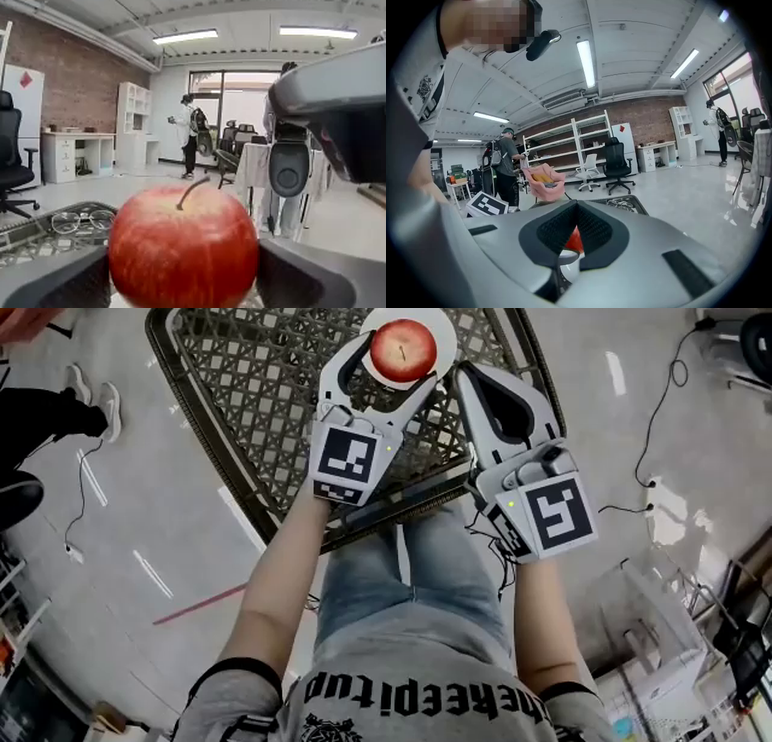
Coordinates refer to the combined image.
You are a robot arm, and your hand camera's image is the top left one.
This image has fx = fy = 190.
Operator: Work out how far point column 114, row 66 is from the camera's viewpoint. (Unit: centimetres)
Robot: Point column 114, row 66 sits 334.1 cm from the camera.
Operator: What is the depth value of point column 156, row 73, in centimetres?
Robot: The range from the camera to point column 156, row 73 is 426.8 cm.
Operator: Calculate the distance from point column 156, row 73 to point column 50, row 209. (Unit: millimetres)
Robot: The segment joining point column 156, row 73 and point column 50, row 209 has a length of 3837 mm.
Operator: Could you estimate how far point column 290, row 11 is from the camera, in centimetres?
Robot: From the viewpoint of this photo, point column 290, row 11 is 194.9 cm away.
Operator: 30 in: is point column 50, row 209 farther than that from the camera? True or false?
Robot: true
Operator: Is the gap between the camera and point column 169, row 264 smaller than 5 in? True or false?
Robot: true
